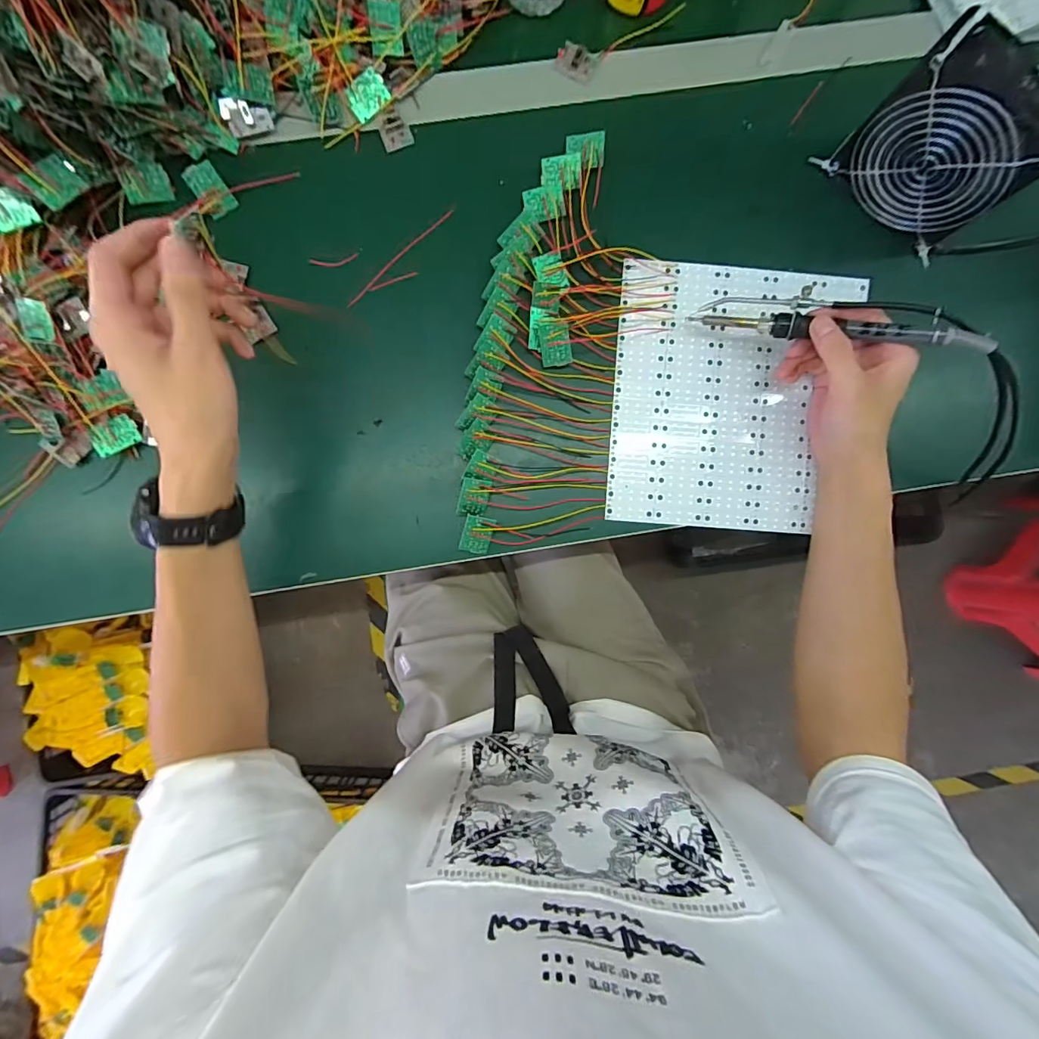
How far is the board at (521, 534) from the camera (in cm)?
42.4
